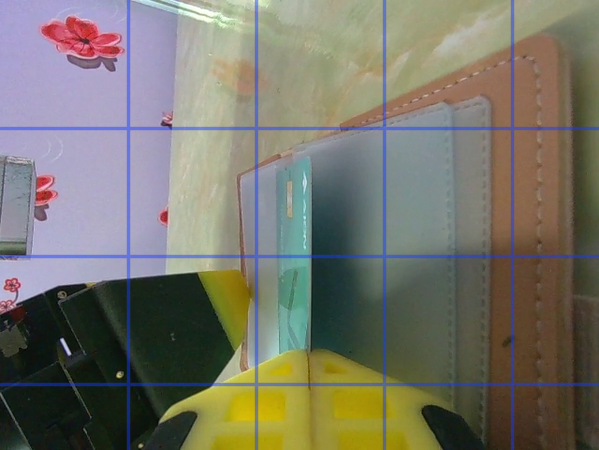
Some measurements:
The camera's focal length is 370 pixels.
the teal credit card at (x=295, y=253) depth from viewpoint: 11.8 cm
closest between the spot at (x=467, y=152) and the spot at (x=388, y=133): the spot at (x=467, y=152)
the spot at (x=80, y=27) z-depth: 60.9 cm
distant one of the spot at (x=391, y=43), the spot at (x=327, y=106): the spot at (x=327, y=106)
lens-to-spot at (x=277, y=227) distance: 13.5 cm
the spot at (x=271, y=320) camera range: 14.4 cm
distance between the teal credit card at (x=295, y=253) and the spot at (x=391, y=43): 6.8 cm
